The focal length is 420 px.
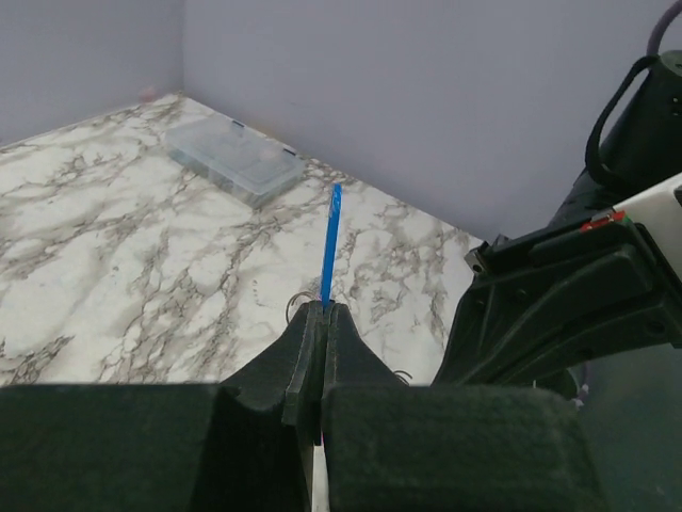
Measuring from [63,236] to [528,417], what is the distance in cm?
60.6

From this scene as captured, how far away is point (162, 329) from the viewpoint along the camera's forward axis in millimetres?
459

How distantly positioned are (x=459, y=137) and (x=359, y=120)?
19.1 cm

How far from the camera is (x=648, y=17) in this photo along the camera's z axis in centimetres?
56.4

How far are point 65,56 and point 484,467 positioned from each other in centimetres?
82.4

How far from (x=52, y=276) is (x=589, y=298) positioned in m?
0.523

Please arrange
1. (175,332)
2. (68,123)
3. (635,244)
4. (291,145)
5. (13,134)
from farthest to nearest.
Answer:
(291,145), (68,123), (13,134), (175,332), (635,244)

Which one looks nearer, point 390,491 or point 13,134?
point 390,491

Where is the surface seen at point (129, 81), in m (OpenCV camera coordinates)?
(-0.403, -0.336, 0.775)

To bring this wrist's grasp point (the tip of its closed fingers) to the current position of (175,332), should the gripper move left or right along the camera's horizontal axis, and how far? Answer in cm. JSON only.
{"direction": "left", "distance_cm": 18.1}

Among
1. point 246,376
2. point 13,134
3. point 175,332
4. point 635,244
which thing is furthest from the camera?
point 13,134

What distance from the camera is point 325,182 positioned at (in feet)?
2.577

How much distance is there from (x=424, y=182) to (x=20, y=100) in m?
0.671

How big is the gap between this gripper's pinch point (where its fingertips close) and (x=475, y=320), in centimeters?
13.1

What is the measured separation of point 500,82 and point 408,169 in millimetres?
219

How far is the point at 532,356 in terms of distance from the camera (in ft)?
0.681

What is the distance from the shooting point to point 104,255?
0.511 m

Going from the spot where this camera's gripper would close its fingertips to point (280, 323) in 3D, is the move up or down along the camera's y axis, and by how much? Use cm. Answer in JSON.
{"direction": "down", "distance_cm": 5.8}

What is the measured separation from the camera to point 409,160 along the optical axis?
0.800 m

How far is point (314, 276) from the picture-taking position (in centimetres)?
59.1

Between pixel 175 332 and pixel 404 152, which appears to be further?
pixel 404 152

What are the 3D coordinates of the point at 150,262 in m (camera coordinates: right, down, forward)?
(-0.244, 0.002, 0.523)

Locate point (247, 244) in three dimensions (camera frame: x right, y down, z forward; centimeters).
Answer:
(-13.9, -2.3, 60.0)

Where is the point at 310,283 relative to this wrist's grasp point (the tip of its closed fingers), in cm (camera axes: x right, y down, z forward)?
(-4.0, 1.2, 43.0)

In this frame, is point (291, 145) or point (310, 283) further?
point (291, 145)

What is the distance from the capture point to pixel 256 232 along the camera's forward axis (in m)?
0.626

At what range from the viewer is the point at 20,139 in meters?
0.633
